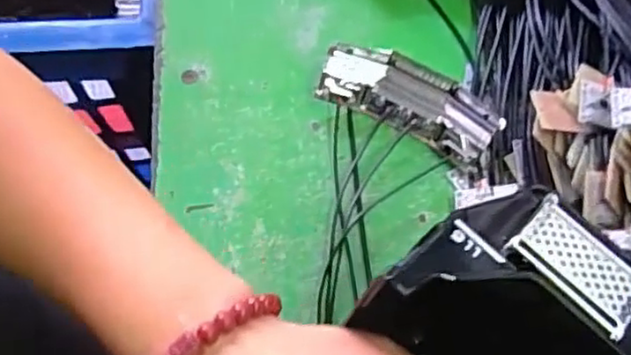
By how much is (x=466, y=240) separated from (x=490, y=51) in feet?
0.600

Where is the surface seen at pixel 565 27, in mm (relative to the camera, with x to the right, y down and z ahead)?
(142, -85, 382)

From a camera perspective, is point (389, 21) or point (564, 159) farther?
point (389, 21)

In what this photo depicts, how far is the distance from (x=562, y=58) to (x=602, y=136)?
0.193 ft

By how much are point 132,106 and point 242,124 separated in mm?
148

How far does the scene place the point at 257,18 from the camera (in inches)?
15.89

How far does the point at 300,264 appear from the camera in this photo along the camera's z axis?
0.349 meters

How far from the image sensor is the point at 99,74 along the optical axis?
1.502ft

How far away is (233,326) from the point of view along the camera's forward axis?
0.254 metres

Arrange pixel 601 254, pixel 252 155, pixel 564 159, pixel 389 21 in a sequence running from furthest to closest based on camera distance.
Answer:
pixel 389 21
pixel 252 155
pixel 564 159
pixel 601 254

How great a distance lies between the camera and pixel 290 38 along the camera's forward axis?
39.8 cm

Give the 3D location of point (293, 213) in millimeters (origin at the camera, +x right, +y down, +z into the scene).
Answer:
(-12, 19, 356)

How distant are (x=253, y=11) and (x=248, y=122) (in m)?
0.075

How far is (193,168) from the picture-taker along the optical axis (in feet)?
1.193

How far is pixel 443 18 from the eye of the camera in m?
0.406

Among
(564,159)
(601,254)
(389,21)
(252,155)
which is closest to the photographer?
(601,254)

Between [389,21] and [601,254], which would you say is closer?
[601,254]

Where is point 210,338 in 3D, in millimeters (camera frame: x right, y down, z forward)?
(-38, 59, 247)

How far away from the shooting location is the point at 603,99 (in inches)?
13.30

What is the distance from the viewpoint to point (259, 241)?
351 millimetres

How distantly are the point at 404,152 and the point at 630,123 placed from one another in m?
0.113

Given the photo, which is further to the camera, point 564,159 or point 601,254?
point 564,159

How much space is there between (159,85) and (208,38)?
42 millimetres
